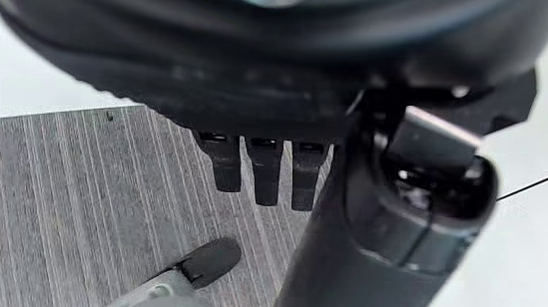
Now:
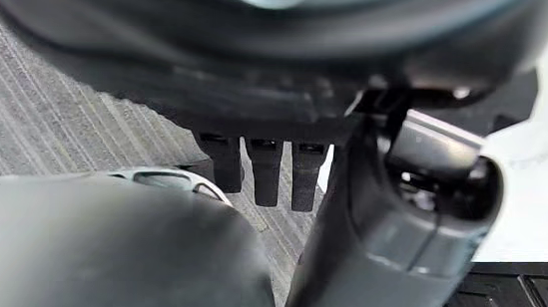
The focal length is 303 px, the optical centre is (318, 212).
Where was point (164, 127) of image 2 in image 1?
[289, 248]
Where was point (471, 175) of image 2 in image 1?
on the gripper
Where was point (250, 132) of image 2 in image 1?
on the gripper
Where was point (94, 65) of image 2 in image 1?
on the gripper
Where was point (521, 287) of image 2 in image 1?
out of view
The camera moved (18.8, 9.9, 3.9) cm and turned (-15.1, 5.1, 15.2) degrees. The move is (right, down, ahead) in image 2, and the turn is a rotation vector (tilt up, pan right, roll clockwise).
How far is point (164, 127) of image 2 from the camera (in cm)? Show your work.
Same point in image 1: (289, 248)
Lens distortion: small
Without the rotation = (289, 248) rotated by (15.1, -5.1, -15.2) degrees = (262, 179)
Shift in x = 262 - 164 = 98 px
Pixels from centre = 262 - 318 = -56 px
Depth = (focal length · move right - pixels from centre · move ahead) / shift = (303 · 18.8 - (-56) · 3.9) / 98 = (5696.4 - (-218.4)) / 98 = 5914.8 / 98 = 60.4 cm
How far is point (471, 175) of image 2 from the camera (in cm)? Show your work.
Same point in image 1: it moves with the camera, so can't triangulate
Depth ≈ 5.8 cm
